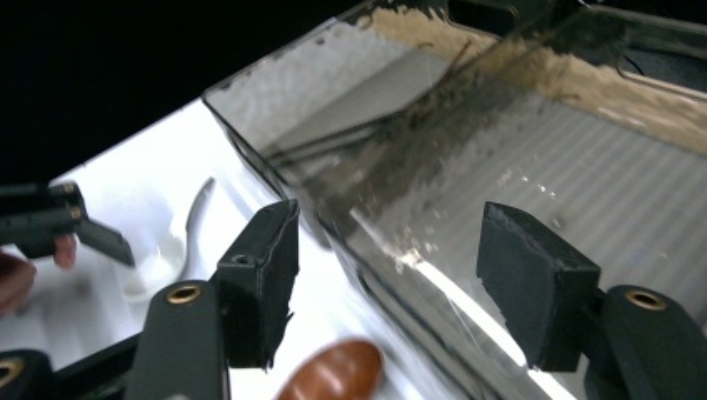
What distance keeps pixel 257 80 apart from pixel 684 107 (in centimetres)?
32.9

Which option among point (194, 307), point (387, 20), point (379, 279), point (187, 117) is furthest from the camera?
point (187, 117)

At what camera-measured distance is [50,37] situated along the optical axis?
22.67 inches

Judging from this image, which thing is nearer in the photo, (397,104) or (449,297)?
(449,297)

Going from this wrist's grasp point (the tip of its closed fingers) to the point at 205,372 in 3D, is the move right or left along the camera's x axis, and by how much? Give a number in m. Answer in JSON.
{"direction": "left", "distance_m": 0.029}

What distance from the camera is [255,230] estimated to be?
0.083 metres

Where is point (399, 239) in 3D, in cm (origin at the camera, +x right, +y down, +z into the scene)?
(3.3, 2.9, 26.3)

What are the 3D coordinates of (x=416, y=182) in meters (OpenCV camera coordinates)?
(0.043, -0.012, 0.249)

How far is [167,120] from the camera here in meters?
0.444

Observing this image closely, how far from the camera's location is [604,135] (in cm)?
27.9

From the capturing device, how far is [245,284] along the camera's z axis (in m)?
0.069

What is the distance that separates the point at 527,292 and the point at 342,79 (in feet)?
1.119

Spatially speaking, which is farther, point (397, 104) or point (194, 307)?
point (397, 104)

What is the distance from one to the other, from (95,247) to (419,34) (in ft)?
1.238

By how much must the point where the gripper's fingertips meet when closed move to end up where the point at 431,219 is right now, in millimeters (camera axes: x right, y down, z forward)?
(48, 8, 155)

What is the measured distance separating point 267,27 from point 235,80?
1.678ft

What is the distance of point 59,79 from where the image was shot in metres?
0.606

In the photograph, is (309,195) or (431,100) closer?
(309,195)

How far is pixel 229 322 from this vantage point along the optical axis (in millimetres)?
71

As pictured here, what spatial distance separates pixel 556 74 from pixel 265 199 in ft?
0.867

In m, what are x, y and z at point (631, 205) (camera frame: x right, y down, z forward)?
(0.184, 0.004, 0.238)

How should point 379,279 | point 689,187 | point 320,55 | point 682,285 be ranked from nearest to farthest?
point 379,279
point 682,285
point 689,187
point 320,55

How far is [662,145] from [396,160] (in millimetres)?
203

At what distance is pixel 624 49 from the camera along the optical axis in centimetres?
26.3

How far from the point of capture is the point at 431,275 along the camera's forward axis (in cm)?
24.0

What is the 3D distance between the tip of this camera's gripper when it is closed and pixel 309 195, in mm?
110

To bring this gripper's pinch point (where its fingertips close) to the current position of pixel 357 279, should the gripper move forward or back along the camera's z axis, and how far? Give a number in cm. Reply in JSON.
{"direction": "forward", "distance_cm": 9.4}
